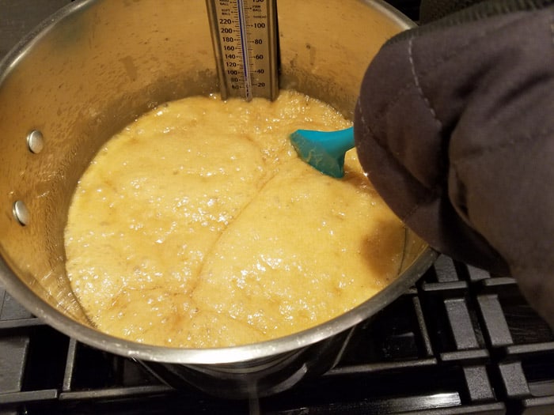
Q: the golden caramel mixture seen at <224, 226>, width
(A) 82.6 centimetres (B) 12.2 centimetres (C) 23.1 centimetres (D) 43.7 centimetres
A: (C) 23.1 centimetres
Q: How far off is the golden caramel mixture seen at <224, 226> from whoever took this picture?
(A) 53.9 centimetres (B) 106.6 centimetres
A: (A) 53.9 centimetres
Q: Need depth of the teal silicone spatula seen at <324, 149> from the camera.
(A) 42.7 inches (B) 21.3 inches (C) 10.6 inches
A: (B) 21.3 inches
